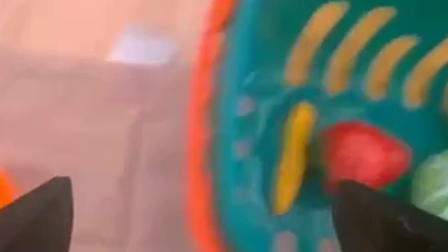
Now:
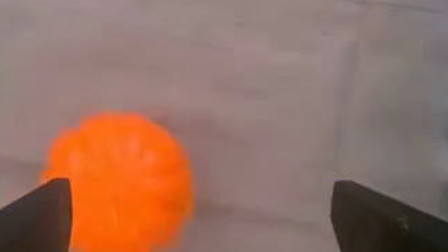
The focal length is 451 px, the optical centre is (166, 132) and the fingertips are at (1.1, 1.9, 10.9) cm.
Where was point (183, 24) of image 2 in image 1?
[25, 107]
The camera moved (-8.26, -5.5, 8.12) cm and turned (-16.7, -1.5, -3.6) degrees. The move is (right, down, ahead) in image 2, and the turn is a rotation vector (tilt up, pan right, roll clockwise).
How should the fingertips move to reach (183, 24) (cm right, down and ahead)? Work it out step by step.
Same point in image 1: (25, 107)
Lens distortion: small
Corrected for the turn = (25, 107) rotated by (16.7, 1.5, 3.6) degrees = (36, -39)
Disparity in x = 36 − 183 = -147 px
Pixels from centre = 36 − 166 = -130 px
Depth = (focal length × move right − pixels from centre × move ahead) ÷ disparity = (451 × (-8.26) − (-130) × 8.12) ÷ (-147) = (-3725.26 − (-1055.6)) ÷ (-147) = -2669.66 ÷ (-147) = 18.2 cm
Right of the camera = (x − centre x) × depth ÷ focal length = (183 − 166) × 18.2 ÷ 451 = 0.7 cm
Down from the camera = (y − centre y) × depth ÷ focal length = (24 − 132) × 18.2 ÷ 451 = -4.4 cm
Offset = (right, down, depth) − fingertips = (0.7, -4.4, 18.2) − (1.1, 1.9, 10.9) = (-0.4, -6.3, 7.3) cm
Would closing now pinch that exact spot? no
